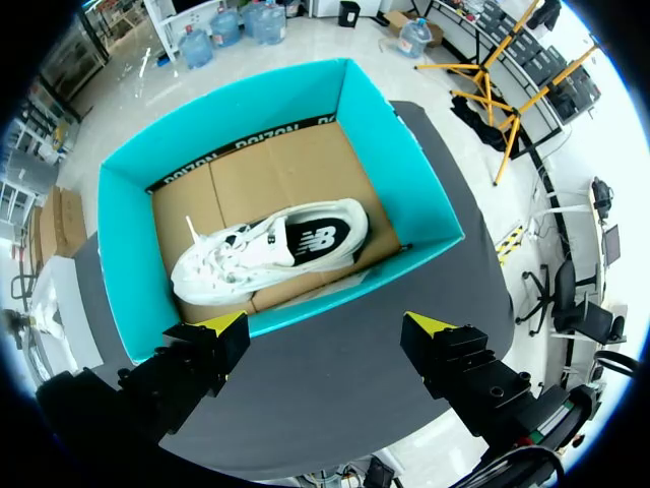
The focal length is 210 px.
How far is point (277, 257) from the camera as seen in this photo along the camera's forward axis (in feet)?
0.706

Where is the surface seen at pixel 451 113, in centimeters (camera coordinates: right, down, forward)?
(108.6, -110.0, 140.8)

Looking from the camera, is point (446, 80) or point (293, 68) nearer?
point (293, 68)

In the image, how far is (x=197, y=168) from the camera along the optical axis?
1.078ft

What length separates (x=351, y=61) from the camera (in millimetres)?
225

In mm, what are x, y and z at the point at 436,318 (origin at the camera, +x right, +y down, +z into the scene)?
(201, 145, 341)

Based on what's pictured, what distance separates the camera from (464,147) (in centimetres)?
135.5

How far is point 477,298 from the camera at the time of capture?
356mm

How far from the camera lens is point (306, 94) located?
274 mm

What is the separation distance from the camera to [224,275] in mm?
229

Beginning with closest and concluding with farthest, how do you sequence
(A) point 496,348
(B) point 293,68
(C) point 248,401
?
(B) point 293,68 → (C) point 248,401 → (A) point 496,348

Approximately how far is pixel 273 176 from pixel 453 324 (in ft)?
1.414

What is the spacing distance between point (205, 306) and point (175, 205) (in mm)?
186

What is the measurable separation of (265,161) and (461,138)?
172.6 cm

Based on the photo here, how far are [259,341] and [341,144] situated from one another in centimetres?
36.4

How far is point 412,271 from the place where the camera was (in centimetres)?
34.8

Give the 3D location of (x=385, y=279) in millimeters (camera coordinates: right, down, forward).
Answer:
(51, 34, 180)

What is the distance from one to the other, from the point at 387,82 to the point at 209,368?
1.958 meters

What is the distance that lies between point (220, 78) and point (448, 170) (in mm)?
1844

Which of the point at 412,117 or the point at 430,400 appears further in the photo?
the point at 412,117

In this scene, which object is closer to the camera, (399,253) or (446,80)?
(399,253)

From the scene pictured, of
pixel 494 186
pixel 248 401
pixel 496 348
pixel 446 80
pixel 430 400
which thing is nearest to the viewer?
pixel 248 401

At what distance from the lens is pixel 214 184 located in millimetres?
330
